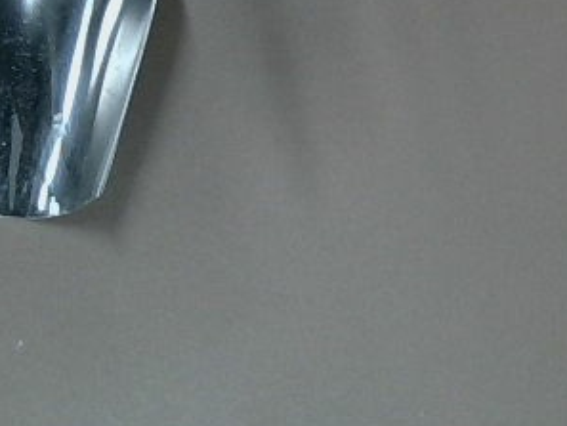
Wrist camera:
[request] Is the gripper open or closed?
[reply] The photo doesn't show enough of a gripper to tell whether it is open or closed.
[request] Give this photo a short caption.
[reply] Shiny item on a plain grey surface
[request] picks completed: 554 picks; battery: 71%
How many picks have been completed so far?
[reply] 554 picks have been completed.
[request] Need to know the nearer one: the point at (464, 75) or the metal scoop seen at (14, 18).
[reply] metal scoop seen at (14, 18)
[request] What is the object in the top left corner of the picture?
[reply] A curved, shiny metal piece, like a scoop
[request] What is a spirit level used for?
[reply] A spirit level is used to check whether a surface is perfectly horizontal or vertical.
